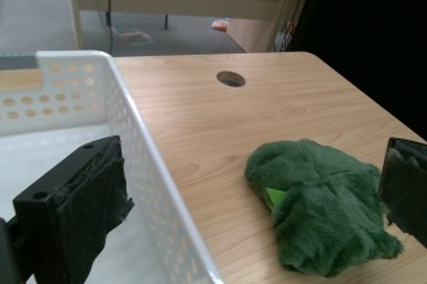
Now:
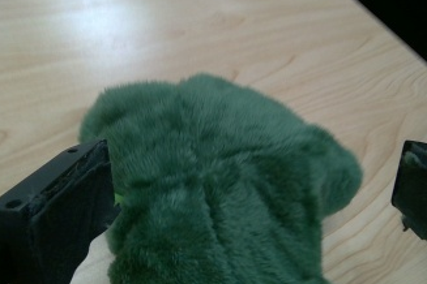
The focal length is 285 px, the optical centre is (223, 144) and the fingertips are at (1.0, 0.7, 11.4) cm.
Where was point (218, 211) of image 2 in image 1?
[336, 195]
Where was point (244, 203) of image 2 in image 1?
[346, 194]
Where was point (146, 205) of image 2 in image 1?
[302, 192]
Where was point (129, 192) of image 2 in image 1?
[292, 187]
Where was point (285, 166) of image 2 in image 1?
[362, 179]
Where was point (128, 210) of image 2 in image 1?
[293, 195]
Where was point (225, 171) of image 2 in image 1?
[335, 180]
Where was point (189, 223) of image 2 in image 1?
[327, 198]
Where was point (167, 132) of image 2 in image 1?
[303, 162]
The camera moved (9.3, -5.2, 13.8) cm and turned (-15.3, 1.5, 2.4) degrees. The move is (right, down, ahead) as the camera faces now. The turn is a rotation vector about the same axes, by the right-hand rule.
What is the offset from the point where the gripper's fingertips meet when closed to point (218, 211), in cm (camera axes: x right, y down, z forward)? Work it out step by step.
Match in image 1: (336, 195)
Lens distortion: small
Without the rotation = (336, 195) rotated by (15.3, -1.5, -2.4) degrees = (327, 114)
Parallax in x = 327 − 218 = 109 px
Pixels from centre = 327 − 223 = 104 px
Depth = (focal length × move right − pixels from centre × move ahead) ÷ parallax = (285 × 9.3 − 104 × 13.8) ÷ 109 = (2650.5 − 1435.2) ÷ 109 = 1215.3 ÷ 109 = 11.1 cm
Right of the camera = (x − centre x) × depth ÷ focal length = (218 − 223) × 11.1 ÷ 285 = -0.2 cm
Down from the camera = (y − centre y) × depth ÷ focal length = (211 − 144) × 11.1 ÷ 285 = 2.6 cm
From the fingertips = (right, down, depth) − fingertips = (-0.2, 2.6, 11.1) − (1.0, 0.7, 11.4) = (-1.2, 1.9, -0.3) cm
Between the fingers? maybe
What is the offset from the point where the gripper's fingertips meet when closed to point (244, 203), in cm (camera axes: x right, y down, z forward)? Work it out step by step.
Match in image 1: (346, 194)
Lens distortion: small
Without the rotation = (346, 194) rotated by (15.3, -1.5, -2.4) degrees = (337, 112)
Parallax in x = 337 − 244 = 93 px
Pixels from centre = 337 − 223 = 114 px
Depth = (focal length × move right − pixels from centre × move ahead) ÷ parallax = (285 × 9.3 − 114 × 13.8) ÷ 93 = (2650.5 − 1573.2) ÷ 93 = 1077.3 ÷ 93 = 11.6 cm
Right of the camera = (x − centre x) × depth ÷ focal length = (244 − 223) × 11.6 ÷ 285 = 0.9 cm
Down from the camera = (y − centre y) × depth ÷ focal length = (203 − 144) × 11.6 ÷ 285 = 2.4 cm
From the fingertips = (right, down, depth) − fingertips = (0.9, 2.4, 11.6) − (1.0, 0.7, 11.4) = (-0.1, 1.7, 0.2) cm
Between the fingers? maybe
